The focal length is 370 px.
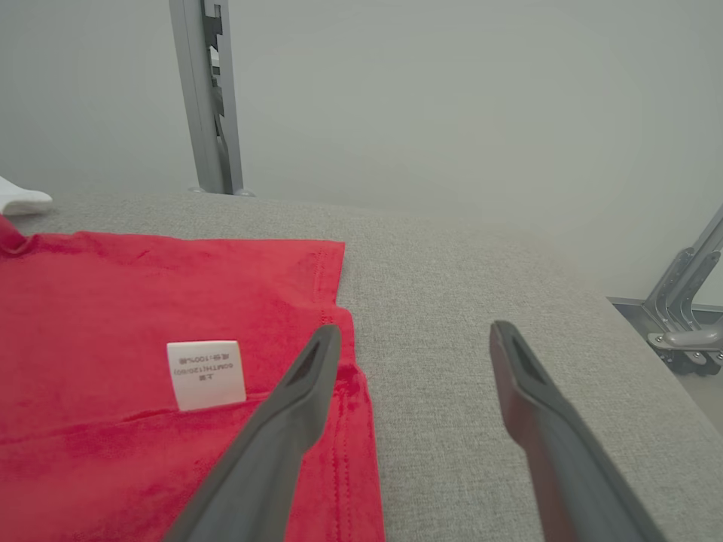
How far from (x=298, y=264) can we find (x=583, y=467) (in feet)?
0.737

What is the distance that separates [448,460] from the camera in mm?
169

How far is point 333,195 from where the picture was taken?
67.7cm

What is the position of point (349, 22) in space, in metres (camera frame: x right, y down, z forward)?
(-0.016, -0.350, 0.523)

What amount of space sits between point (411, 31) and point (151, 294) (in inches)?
19.77

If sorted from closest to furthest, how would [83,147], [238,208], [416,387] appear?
1. [416,387]
2. [238,208]
3. [83,147]

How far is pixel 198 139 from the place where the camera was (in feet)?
2.026

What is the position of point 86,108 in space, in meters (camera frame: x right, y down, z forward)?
(-0.403, -0.241, 0.584)

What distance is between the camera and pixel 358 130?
24.00 inches

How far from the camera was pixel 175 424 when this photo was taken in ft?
0.544

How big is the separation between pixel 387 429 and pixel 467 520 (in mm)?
51

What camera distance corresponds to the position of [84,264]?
252mm

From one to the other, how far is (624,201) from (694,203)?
0.538ft

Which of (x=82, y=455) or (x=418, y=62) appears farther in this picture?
(x=418, y=62)

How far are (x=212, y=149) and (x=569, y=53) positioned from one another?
586mm

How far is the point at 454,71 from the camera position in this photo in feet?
1.816

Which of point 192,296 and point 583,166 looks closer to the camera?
point 192,296

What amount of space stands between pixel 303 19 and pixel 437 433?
563 mm

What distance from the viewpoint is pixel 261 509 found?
0.197 ft

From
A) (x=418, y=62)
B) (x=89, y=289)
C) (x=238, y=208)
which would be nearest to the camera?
(x=89, y=289)

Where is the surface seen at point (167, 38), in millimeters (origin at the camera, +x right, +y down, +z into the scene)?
(-266, -320, 534)

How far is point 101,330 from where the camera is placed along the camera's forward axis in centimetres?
20.7

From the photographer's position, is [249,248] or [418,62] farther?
[418,62]
